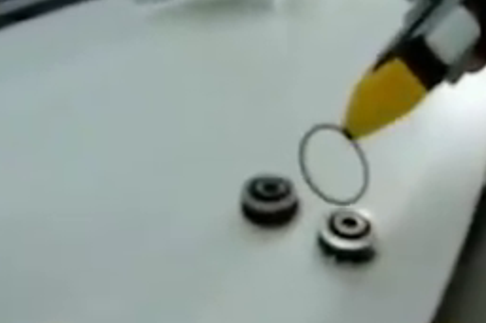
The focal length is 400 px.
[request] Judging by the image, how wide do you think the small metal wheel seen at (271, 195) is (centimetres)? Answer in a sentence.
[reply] A grasp on the small metal wheel seen at (271, 195) requires a jaw opening of about 4.1 cm.
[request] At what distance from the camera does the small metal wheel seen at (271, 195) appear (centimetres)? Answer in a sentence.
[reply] The small metal wheel seen at (271, 195) sits 28.6 cm from the camera.
